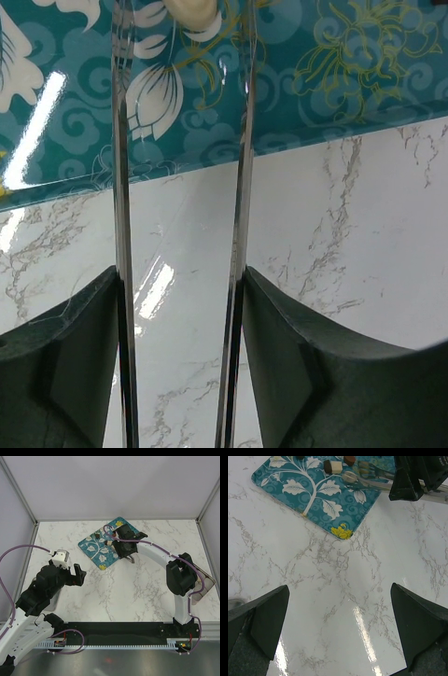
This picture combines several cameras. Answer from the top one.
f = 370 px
Q1. Operator question: is the tray located at 374,101 to the gripper's left in this view?
Options: No | Yes
A1. No

Q2. Quick check: fingertips to the tray located at 374,101, along the approach axis, how far?
Options: 10 cm | 6 cm
A2. 10 cm

